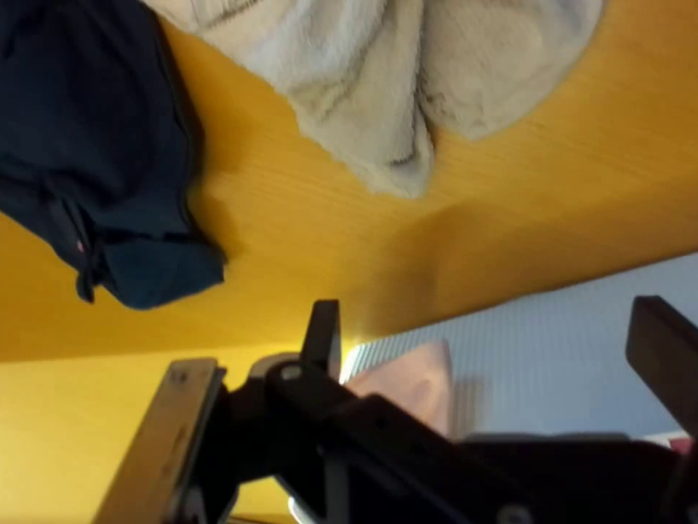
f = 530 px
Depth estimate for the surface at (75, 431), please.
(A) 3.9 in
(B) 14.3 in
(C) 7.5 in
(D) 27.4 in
(D) 27.4 in
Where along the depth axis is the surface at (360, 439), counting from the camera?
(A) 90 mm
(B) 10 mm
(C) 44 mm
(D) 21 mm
(A) 90 mm
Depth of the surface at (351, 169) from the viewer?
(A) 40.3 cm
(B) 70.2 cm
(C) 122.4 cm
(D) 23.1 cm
(A) 40.3 cm
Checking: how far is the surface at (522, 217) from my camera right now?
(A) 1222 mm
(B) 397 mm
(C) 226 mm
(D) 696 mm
(B) 397 mm
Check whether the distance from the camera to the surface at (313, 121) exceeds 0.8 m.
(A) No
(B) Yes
(A) No
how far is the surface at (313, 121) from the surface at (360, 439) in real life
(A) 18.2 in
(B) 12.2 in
(B) 12.2 in
